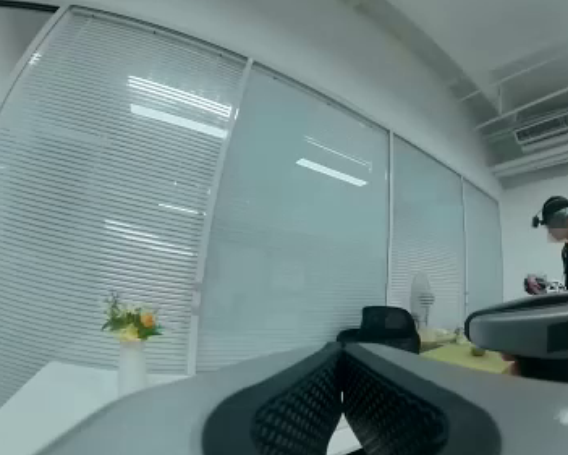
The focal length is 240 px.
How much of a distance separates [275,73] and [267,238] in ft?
3.240

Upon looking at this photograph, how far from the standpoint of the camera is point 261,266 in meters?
1.149

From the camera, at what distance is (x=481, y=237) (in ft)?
6.947

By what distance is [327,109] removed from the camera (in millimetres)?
1469

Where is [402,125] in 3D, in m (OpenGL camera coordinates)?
(0.948, 0.859, -1.769)

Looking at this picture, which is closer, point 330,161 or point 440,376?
point 440,376

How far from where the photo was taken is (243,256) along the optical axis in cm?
112.5

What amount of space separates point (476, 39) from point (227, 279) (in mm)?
2974

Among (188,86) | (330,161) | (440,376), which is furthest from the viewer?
(330,161)

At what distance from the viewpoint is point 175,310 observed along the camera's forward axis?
97.1cm

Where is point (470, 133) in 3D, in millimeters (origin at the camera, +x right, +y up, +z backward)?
(2295, 1223, -2402)

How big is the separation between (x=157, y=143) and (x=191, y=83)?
1.212 feet

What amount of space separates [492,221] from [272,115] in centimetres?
289.5

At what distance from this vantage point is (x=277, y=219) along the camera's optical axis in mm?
1218

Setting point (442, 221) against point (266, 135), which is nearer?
point (266, 135)

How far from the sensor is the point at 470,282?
1.883 meters

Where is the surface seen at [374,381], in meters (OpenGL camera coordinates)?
(0.032, -0.059, -0.078)

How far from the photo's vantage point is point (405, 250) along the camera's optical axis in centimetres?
154.4

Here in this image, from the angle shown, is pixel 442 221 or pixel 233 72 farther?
pixel 442 221

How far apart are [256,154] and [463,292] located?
6.889 feet

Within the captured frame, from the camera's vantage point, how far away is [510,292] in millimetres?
2163

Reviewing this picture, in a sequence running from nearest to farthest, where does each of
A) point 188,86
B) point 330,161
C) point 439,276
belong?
point 188,86 < point 330,161 < point 439,276

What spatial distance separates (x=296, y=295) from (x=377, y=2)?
2.692 meters
